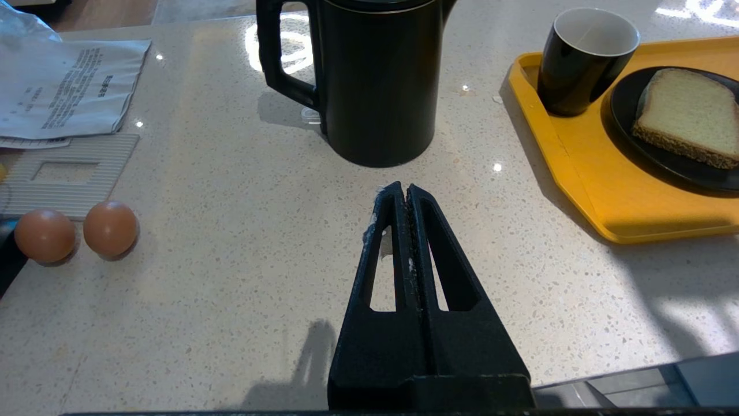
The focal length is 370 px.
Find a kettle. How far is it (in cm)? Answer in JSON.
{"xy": [374, 81], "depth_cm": 33.1}
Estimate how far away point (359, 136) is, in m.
0.39
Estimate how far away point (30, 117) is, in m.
0.46
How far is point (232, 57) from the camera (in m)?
0.54
